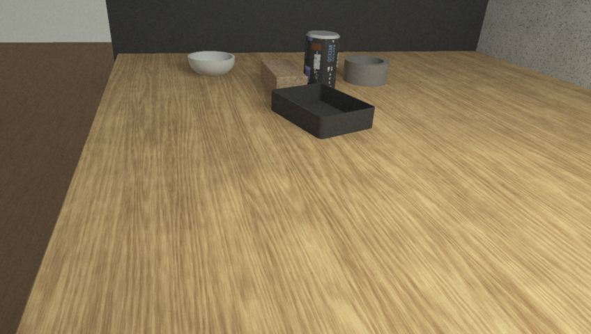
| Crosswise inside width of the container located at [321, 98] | 11.0 cm |
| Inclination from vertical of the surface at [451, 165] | 90° |
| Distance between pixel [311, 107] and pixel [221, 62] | 25.4 cm |
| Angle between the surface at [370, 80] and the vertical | 0° |
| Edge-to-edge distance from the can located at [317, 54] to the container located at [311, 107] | 1.2 cm |
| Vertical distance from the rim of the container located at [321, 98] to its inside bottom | 3.4 cm |
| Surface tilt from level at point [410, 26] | 90° |
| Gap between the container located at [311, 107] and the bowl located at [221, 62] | 21.1 cm |
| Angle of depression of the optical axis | 27° |
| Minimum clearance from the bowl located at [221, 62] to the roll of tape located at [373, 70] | 25.0 cm |
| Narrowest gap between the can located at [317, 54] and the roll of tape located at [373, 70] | 8.7 cm |
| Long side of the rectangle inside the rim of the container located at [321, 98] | 15.1 cm |
